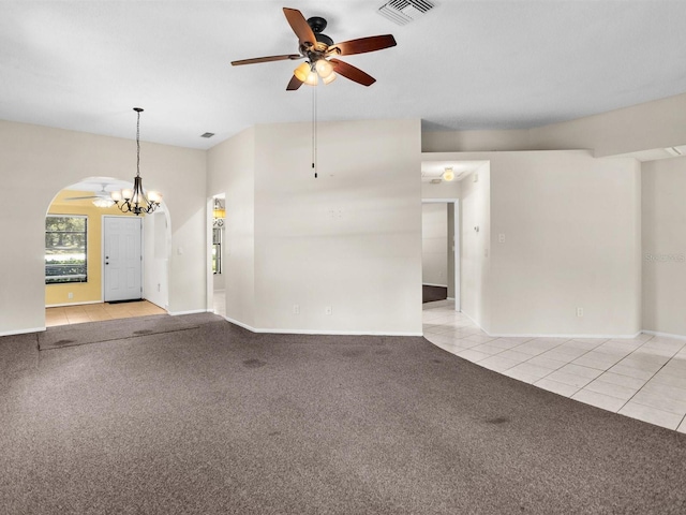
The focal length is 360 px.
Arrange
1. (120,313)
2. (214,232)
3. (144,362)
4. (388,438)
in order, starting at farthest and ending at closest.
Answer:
(214,232) → (120,313) → (144,362) → (388,438)

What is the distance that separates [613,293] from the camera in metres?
5.05

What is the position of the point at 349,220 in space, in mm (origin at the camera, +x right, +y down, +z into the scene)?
(100, -530, 5203)

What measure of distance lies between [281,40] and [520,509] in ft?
12.2

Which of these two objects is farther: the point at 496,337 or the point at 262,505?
the point at 496,337

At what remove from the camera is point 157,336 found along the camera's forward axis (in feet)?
17.3

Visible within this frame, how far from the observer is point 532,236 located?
5.18 m

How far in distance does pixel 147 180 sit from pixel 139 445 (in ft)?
17.0

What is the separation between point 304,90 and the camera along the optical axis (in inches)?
165

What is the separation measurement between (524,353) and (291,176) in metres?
3.89

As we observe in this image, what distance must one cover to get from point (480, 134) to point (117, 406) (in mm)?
5827

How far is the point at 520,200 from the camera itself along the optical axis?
17.0ft

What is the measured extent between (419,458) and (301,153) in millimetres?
4247

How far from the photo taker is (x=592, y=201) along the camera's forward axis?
5.07 metres

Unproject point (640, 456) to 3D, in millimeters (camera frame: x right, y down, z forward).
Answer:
(1850, 1237, 2258)

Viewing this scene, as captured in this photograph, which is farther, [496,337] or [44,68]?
[496,337]

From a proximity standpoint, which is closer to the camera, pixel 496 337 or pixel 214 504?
pixel 214 504

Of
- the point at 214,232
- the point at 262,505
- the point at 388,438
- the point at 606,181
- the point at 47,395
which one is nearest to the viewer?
the point at 262,505

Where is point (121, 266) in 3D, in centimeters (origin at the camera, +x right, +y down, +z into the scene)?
(-541, 22, 887)

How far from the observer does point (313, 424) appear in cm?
266

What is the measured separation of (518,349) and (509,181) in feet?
7.64

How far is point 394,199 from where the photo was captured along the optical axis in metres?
5.12

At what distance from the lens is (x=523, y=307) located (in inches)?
205
